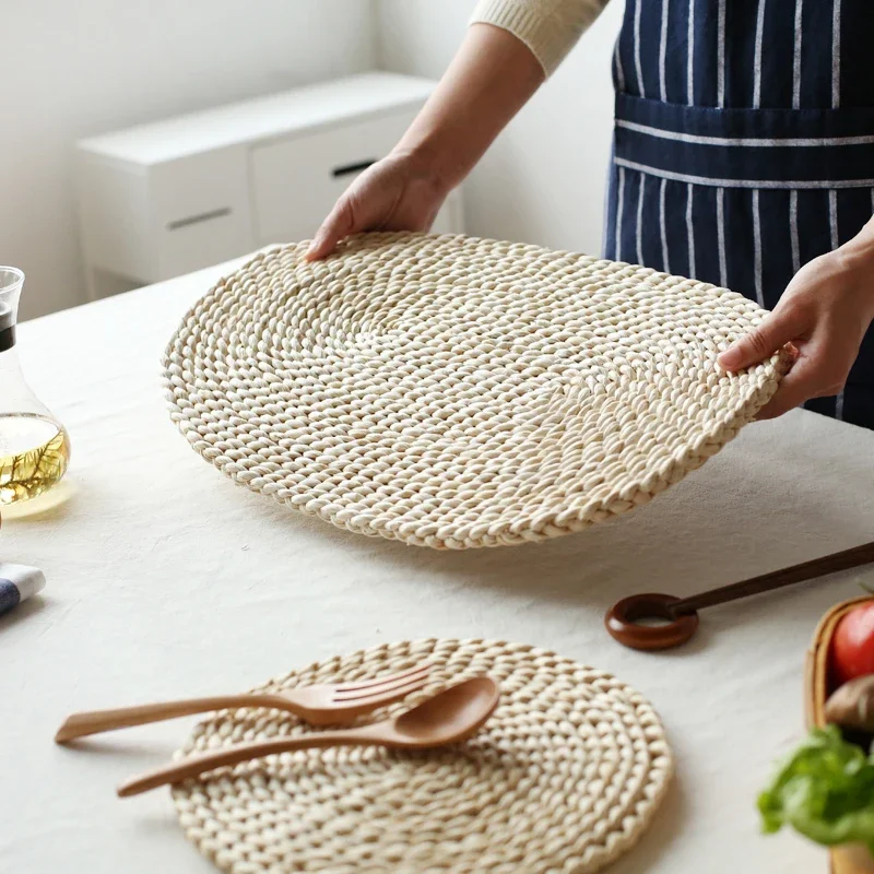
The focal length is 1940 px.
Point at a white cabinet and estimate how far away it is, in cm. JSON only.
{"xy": [234, 178], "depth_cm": 318.6}
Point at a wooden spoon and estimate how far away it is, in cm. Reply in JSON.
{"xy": [390, 732], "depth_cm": 108.4}
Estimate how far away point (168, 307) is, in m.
1.77
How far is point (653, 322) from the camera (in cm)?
140.6
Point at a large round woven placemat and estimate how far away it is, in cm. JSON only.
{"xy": [458, 387], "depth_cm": 138.8}
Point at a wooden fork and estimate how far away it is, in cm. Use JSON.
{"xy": [294, 703], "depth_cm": 110.3}
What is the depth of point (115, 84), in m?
3.33
